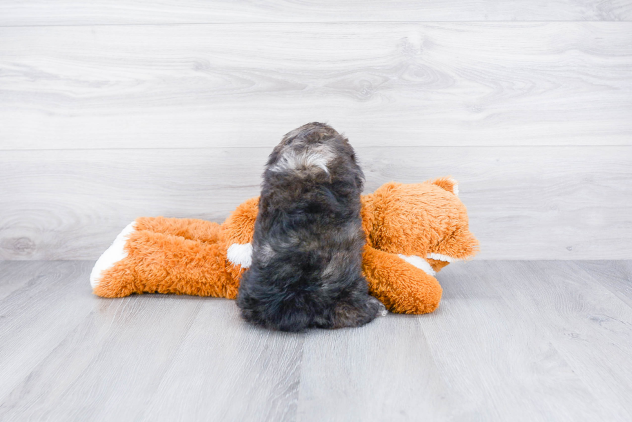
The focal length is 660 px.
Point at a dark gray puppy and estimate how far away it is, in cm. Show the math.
Location: (309, 238)
Edges: (303, 329), (315, 122)
Apparent span = √((315 − 303)² + (329 − 122)²) = 207 px
Real span ≈ 25.3 cm
Distance = focal length × real span / apparent span = 660 × 25.3 / 207 = 80.7 cm
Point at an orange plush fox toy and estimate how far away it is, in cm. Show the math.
Location: (226, 249)
Edges: (93, 268), (471, 236)
Apparent span = √((471 − 93)² + (268 − 236)²) = 379 px
Real span ≈ 51.5 cm
Distance = focal length × real span / apparent span = 660 × 51.5 / 379 = 89.7 cm
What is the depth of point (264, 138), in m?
1.031
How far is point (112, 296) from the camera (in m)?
0.918
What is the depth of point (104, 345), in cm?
79.2
